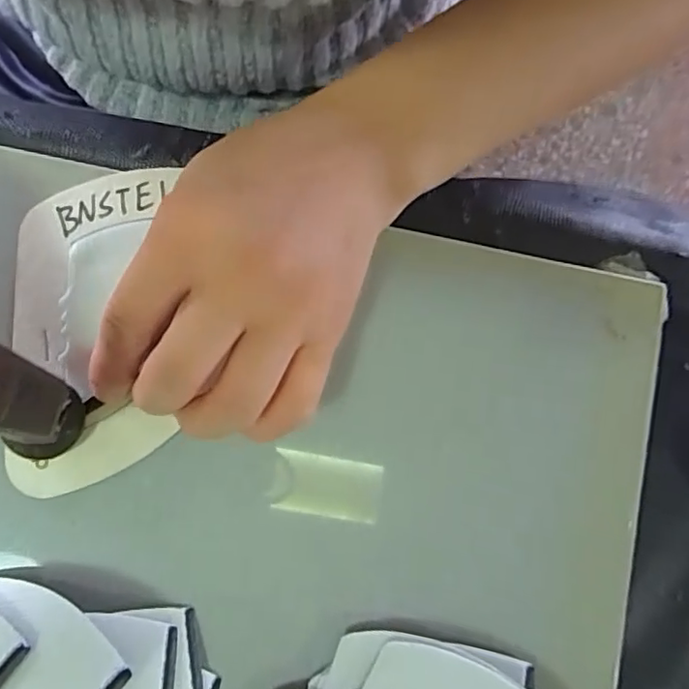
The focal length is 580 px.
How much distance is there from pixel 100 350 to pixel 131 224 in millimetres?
62

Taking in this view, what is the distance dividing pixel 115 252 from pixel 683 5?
0.727ft

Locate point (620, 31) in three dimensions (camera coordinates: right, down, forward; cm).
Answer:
(9.1, -10.6, 22.5)

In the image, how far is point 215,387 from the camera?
7.15 inches

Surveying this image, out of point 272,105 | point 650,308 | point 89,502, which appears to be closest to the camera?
point 89,502

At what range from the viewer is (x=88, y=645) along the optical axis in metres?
0.172

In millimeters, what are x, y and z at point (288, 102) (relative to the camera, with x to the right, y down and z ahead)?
(-34, -132, 329)

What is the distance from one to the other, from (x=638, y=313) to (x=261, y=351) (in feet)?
0.533

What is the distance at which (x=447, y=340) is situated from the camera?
24.5 centimetres

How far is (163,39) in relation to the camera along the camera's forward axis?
0.839 feet

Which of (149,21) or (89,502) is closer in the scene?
(89,502)

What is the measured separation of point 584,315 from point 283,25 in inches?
6.92

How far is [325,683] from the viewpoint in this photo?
0.203 meters

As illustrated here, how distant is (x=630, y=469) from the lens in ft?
0.805

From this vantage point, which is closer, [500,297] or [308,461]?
[308,461]

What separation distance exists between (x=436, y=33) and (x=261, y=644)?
22.9 centimetres

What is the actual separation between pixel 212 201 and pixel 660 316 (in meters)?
0.188

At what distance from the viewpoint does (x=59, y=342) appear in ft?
0.704

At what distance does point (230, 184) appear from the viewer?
0.178m

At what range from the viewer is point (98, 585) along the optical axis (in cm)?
20.1

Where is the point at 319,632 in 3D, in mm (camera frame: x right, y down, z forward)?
(-11, 108, 215)

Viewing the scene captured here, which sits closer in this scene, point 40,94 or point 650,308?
point 650,308

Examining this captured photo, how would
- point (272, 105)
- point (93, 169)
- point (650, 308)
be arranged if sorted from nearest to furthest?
point (93, 169), point (650, 308), point (272, 105)
